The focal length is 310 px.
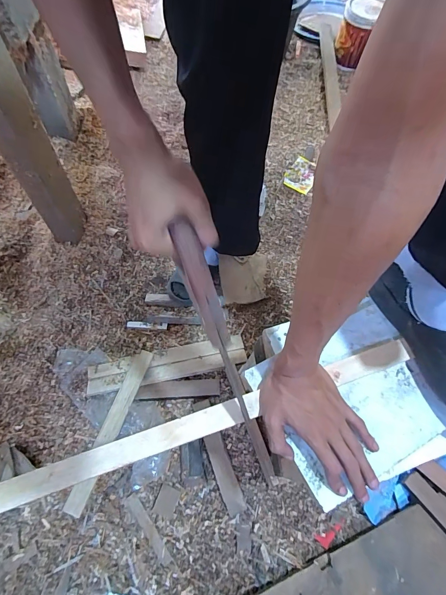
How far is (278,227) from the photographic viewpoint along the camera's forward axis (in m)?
1.00

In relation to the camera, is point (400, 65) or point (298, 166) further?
point (298, 166)

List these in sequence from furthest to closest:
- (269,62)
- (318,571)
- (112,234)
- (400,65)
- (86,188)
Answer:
(86,188)
(112,234)
(318,571)
(269,62)
(400,65)

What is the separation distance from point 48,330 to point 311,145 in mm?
1079

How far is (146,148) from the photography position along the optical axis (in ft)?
0.84

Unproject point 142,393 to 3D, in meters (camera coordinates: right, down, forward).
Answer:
(-0.184, 0.219, 0.702)

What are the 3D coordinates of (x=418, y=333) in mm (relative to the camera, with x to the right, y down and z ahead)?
(251, 47, 405)

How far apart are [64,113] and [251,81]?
2.670ft

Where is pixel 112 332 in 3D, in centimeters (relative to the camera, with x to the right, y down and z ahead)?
(-28.4, 9.0, 78.7)

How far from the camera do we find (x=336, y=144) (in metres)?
0.18

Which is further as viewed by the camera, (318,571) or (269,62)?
(318,571)

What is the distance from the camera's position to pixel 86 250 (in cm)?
87.1

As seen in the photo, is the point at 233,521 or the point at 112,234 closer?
the point at 233,521

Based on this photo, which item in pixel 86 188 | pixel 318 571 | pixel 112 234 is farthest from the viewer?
pixel 86 188

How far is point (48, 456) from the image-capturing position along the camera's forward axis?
635mm

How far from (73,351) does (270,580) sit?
2.088 ft

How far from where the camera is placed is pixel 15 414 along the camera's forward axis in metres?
0.67

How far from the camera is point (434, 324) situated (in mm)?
379

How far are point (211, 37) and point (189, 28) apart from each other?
0.04 meters

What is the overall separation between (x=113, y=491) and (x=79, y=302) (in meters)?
0.46

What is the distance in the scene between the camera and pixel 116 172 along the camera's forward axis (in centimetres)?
105.5

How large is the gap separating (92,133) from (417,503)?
1.44 metres

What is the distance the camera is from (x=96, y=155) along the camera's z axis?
1.11 meters
